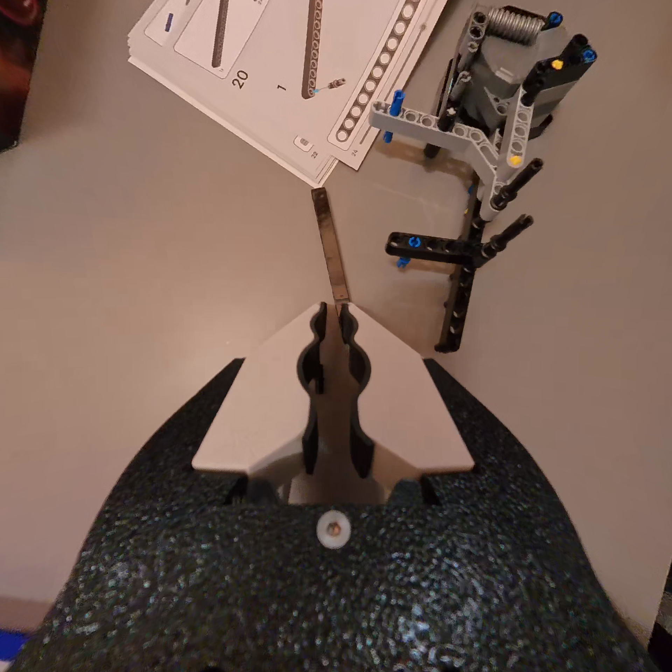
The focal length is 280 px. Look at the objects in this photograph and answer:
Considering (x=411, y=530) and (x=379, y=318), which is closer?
(x=411, y=530)

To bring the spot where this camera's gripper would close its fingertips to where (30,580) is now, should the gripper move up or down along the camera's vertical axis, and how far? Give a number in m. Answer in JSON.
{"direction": "down", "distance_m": 0.147}

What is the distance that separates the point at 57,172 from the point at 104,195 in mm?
28

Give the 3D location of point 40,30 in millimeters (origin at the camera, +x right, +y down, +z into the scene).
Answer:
(-160, -165, 153)

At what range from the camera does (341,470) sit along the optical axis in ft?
0.527

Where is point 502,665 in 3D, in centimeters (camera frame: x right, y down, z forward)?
(2.2, 4.3, 3.7)

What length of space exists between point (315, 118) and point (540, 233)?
146 millimetres

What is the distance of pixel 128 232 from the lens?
156mm

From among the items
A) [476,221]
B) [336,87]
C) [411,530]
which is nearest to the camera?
[411,530]

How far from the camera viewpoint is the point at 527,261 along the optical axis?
165mm

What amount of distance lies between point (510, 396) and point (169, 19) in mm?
287

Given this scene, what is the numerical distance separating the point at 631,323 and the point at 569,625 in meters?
0.197

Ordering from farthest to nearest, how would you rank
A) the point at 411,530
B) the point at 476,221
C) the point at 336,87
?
the point at 336,87, the point at 476,221, the point at 411,530

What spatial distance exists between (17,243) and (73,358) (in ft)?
0.226

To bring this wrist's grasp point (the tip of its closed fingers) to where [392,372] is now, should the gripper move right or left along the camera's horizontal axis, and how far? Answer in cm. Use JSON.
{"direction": "right", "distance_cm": 1.8}

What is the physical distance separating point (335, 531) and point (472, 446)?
38 millimetres

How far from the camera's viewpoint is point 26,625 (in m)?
0.153

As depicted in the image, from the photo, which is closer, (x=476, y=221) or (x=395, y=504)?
(x=395, y=504)

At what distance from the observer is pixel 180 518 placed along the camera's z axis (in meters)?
0.055

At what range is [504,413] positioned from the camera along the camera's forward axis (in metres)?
0.164

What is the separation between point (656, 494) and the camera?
16.7 cm

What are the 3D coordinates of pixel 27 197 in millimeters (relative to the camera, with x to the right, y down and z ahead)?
(-168, -75, 153)

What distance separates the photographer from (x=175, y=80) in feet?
0.514

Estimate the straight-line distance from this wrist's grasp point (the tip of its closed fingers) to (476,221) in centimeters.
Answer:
8.2

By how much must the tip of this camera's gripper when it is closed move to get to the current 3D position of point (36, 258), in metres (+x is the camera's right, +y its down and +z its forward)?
(-0.163, -0.028, 0.001)

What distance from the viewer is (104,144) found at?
0.155 meters
